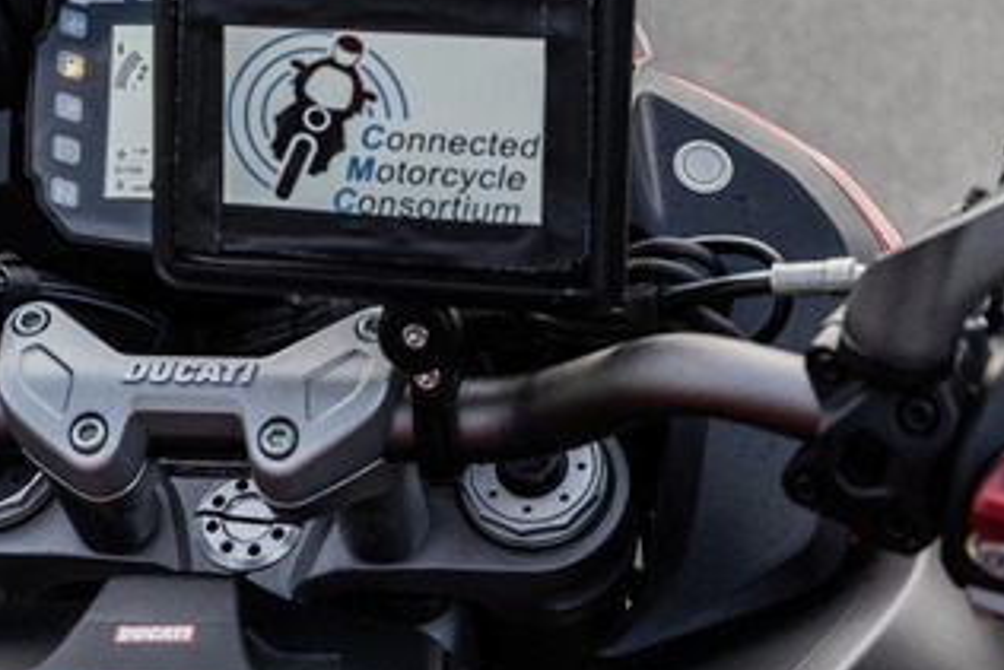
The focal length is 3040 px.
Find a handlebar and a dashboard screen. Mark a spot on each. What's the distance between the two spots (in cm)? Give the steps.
Handlebar: pixel (379, 414), depth ≈ 114.3 cm
Dashboard screen: pixel (395, 125), depth ≈ 109.4 cm
Offset across the image ≈ 10.8 cm
Depth offset = 114.3 − 109.4 = 4.9 cm
Straight-line distance = √(offset across the image² + depth offset²) = √(10.8² + 4.9²) = 11.9 cm
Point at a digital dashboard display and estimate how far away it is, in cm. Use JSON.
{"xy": [96, 109], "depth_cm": 133.3}
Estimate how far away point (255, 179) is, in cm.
111.1
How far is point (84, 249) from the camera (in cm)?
134.8
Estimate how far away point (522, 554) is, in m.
1.261
